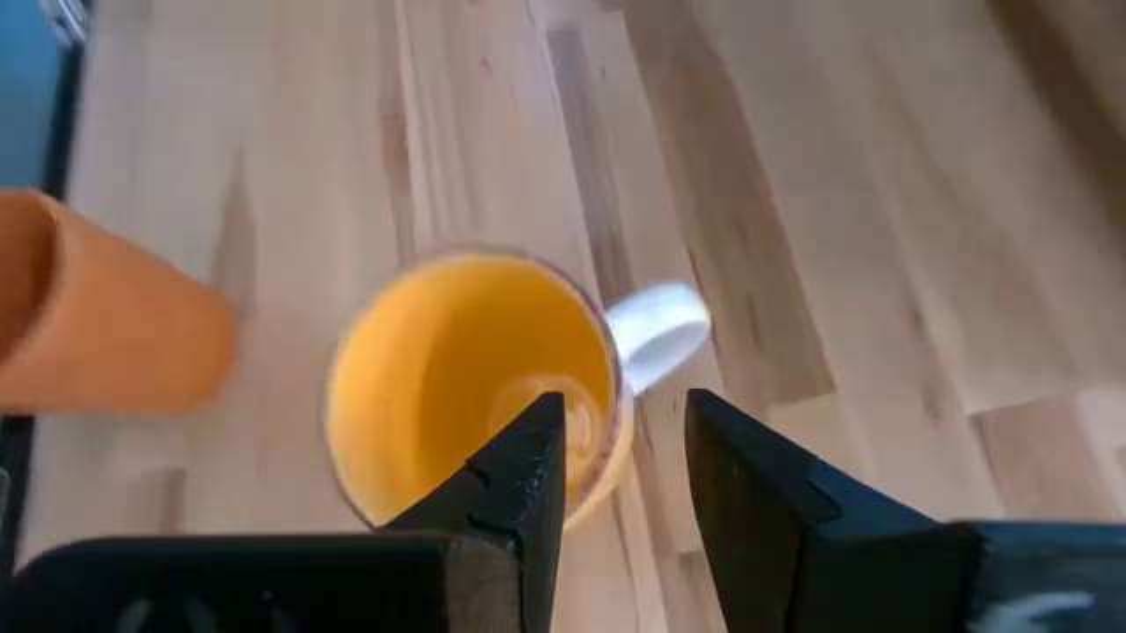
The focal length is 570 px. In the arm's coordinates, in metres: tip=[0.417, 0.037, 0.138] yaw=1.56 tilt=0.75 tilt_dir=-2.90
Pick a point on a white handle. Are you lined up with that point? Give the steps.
White handle: at (658, 322)
Going straight down, the gripper lands at: (672, 478)
Gap right in the image ≈ 0.004 m
Gap up in the image ≈ 0.038 m
Image right, in the arm's axes = (cos(yaw), sin(yaw)) = (cos(1.56), sin(1.56)) = (0.011, 1.000)
Image up, in the arm's axes = (-sin(yaw), cos(yaw)) = (-1.000, 0.011)
Move = gap right × image right + gap up × image up = 0.004 × (0.011, 1.000) + 0.038 × (-1.000, 0.011) = (-0.038, 0.004) m
Goal = tip + move = (0.417, 0.037) + (-0.038, 0.004) = (0.379, 0.041) m
Distance to move = √((-0.038)² + 0.004²) = 0.038 m
Lined up (within 0.02 m)? 0.038 ≥ 0.02, so no
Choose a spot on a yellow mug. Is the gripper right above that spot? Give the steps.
Yellow mug: at (482, 333)
Going straight down, the gripper lands at: (672, 478)
Gap right in the image ≈ -0.058 m
Gap up in the image ≈ 0.043 m
Image right, in the arm's axes = (cos(yaw), sin(yaw)) = (cos(1.56), sin(1.56)) = (0.011, 1.000)
Image up, in the arm's axes = (-sin(yaw), cos(yaw)) = (-1.000, 0.011)
Move = gap right × image right + gap up × image up = -0.058 × (0.011, 1.000) + 0.043 × (-1.000, 0.011) = (-0.044, -0.058) m
Goal = tip + move = (0.417, 0.037) + (-0.044, -0.058) = (0.373, -0.021) m
Distance to move = √((-0.044)² + (-0.058)²) = 0.073 m
Lined up (within 0.02 m)? 0.073 ≥ 0.02, so no
